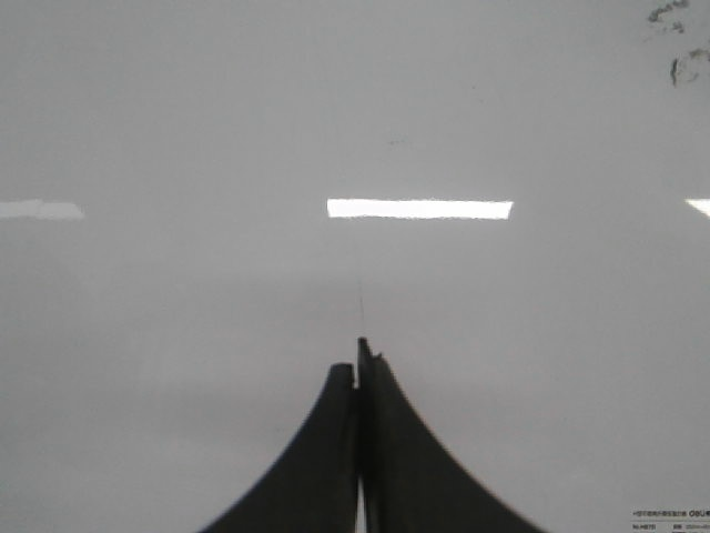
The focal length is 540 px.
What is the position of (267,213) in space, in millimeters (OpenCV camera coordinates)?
(-48, -23, 316)

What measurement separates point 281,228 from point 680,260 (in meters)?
0.224

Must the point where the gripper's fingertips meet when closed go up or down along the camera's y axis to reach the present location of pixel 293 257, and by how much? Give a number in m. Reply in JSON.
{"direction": "up", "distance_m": 0.030}

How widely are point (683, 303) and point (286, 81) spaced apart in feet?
0.838

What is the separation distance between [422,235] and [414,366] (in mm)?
75

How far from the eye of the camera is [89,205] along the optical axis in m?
0.323

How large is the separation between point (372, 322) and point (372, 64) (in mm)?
148

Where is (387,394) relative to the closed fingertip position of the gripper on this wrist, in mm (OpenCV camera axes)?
(3, -7, -21)

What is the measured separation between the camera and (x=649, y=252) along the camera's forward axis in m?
0.305

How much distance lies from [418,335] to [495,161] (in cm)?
10.8

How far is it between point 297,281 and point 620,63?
8.64 inches

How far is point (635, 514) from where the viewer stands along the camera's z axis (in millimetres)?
315

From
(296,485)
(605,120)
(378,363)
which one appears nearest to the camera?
(296,485)

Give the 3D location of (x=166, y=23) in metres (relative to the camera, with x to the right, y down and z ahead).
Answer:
(-0.107, -0.134, 0.321)

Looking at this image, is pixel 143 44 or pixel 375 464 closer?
pixel 375 464

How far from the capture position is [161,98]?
32.0 centimetres

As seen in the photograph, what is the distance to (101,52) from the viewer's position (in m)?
0.322

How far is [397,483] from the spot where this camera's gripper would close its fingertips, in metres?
0.045

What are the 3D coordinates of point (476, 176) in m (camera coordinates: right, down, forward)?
(0.071, -0.044, 0.308)

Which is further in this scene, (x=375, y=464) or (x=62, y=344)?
(x=62, y=344)

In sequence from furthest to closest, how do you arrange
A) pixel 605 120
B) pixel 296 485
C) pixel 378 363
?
pixel 605 120, pixel 378 363, pixel 296 485

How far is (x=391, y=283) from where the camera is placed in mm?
312

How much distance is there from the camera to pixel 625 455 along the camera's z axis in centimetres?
31.4

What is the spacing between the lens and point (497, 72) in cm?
31.1

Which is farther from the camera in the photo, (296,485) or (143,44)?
(143,44)

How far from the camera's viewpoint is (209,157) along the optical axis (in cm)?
31.8

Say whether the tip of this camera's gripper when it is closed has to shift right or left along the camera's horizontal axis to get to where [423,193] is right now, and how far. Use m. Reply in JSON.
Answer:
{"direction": "right", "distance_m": 0.038}
